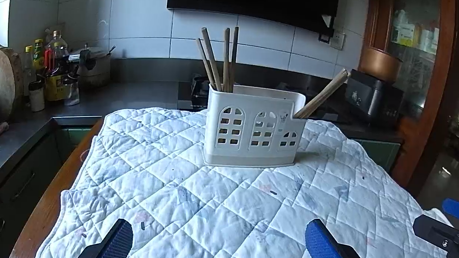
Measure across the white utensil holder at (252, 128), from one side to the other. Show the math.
Physical size ≈ 15.4 cm
Edges: (251, 166), (259, 87)
Size in pixels = √((259 - 251)² + (166 - 87)²) = 79 px
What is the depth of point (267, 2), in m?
0.918
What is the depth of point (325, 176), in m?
0.443
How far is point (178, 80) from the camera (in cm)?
110.6
